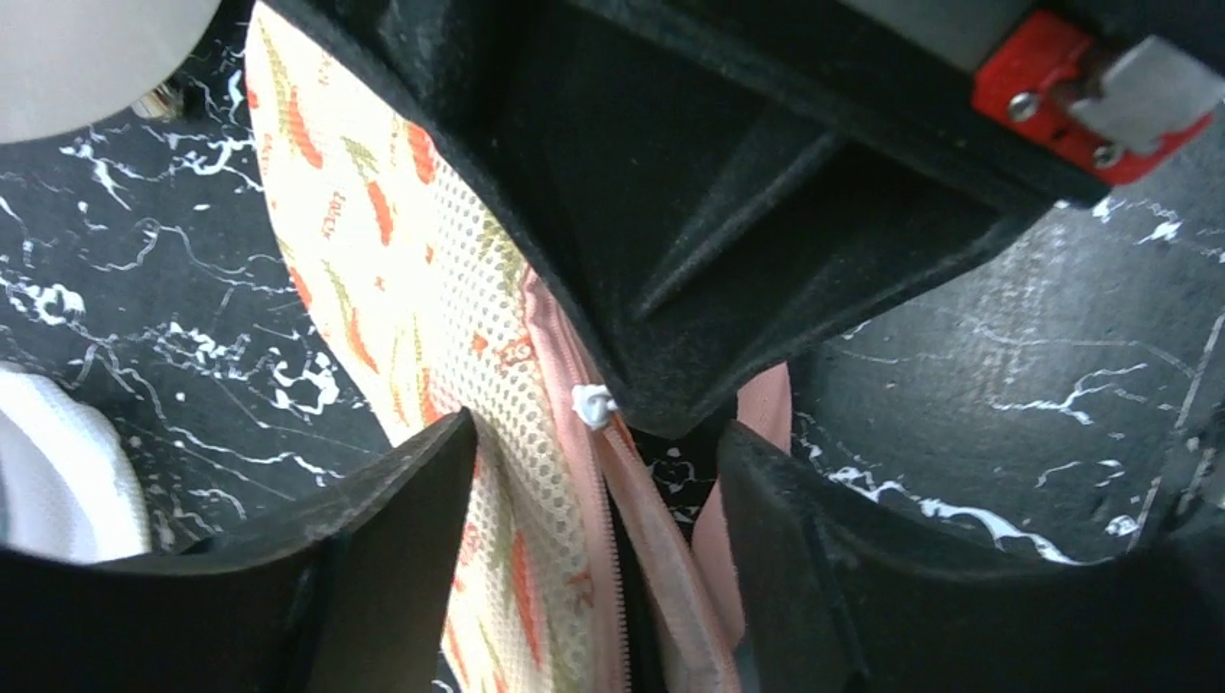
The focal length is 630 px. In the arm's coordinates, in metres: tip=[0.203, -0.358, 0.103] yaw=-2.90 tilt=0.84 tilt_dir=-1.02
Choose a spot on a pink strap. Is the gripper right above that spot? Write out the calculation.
Pink strap: pixel (763, 400)
Going straight down, the gripper lands at: (592, 431)
Error right in the picture ≈ 0.034 m
Error up in the picture ≈ 0.001 m
Picture right, in the arm's axes = (cos(yaw), sin(yaw)) = (cos(-2.90), sin(-2.90)) = (-0.971, -0.239)
Picture up, in the arm's axes = (-sin(yaw), cos(yaw)) = (0.239, -0.971)
Move = error right × picture right + error up × picture up = 0.034 × (-0.971, -0.239) + 0.001 × (0.239, -0.971) = (-0.033, -0.009) m
New position = tip + move = (0.203, -0.358) + (-0.033, -0.009) = (0.170, -0.367) m
Distance to move = √((-0.033)² + (-0.009)²) = 0.034 m
Lined up (within 0.02 m)? 0.034 ≥ 0.02, so no
